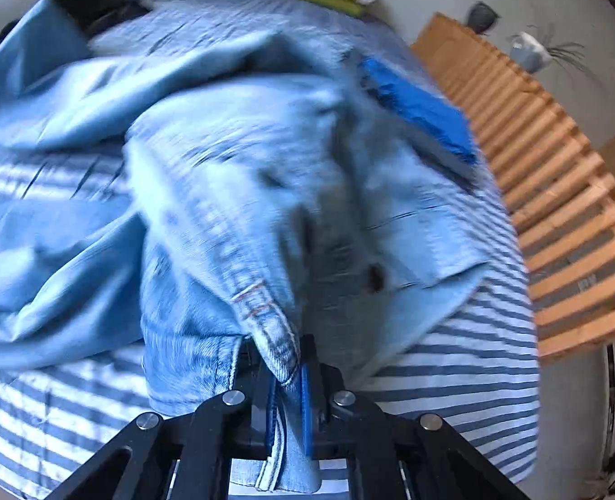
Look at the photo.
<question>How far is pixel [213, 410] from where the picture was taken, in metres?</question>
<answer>0.067 m</answer>
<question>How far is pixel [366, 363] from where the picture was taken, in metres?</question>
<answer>0.214 m</answer>
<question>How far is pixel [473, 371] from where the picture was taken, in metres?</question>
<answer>0.257 m</answer>
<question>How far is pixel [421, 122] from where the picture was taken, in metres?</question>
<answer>0.378 m</answer>
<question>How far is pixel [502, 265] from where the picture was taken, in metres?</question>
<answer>0.375 m</answer>
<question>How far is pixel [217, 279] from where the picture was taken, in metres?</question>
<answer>0.105 m</answer>
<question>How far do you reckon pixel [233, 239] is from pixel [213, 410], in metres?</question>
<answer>0.066 m</answer>
